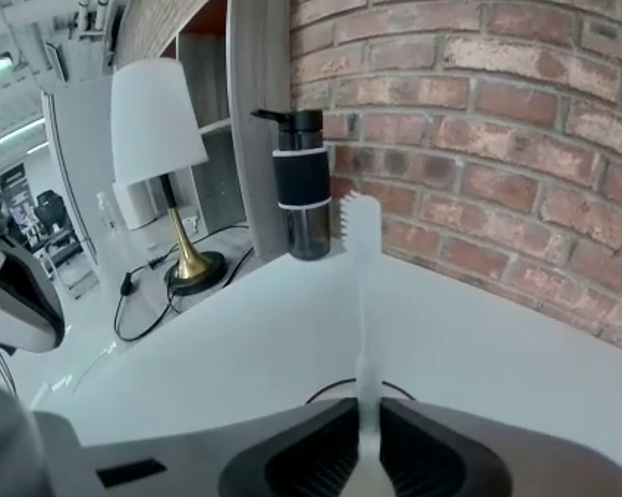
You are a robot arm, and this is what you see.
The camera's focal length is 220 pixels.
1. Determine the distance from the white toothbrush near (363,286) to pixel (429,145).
24.2 cm.
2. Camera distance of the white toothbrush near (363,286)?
34.1 cm.
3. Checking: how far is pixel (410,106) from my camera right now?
30.0 cm.
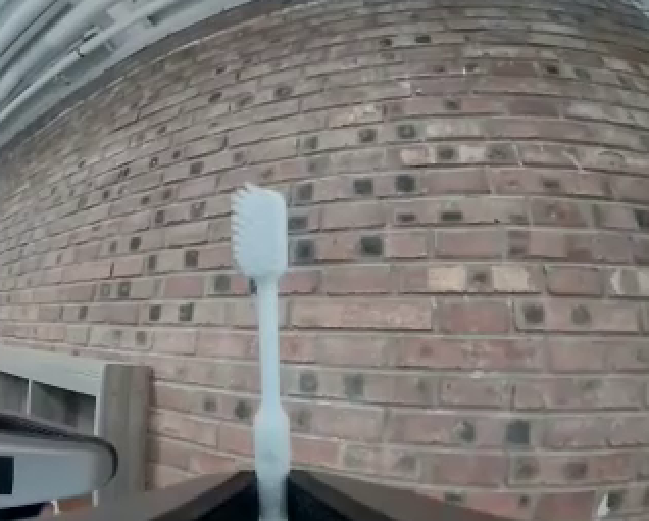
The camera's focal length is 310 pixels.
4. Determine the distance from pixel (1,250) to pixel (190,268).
115.2 cm.
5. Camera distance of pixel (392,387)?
46.0 cm.
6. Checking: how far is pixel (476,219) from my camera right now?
52.9 cm.
